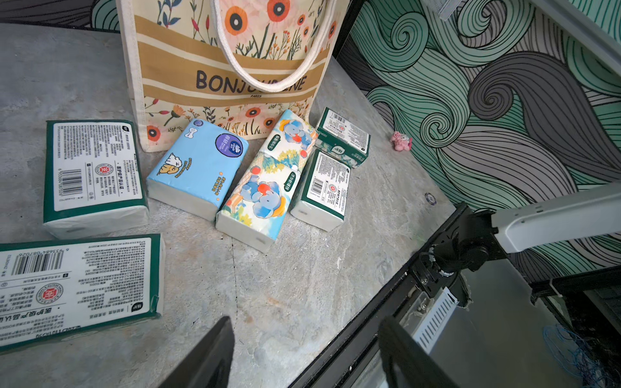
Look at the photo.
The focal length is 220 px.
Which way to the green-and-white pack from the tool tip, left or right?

left

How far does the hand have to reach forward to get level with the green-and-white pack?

8.8 cm

